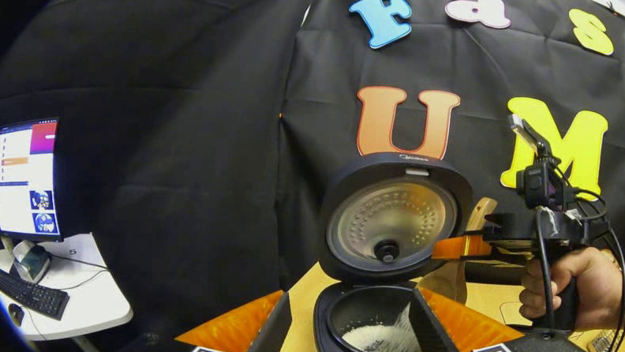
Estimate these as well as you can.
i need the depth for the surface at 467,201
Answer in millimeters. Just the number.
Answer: 278
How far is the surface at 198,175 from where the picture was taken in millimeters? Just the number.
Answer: 723
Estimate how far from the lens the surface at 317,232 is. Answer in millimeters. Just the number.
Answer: 301
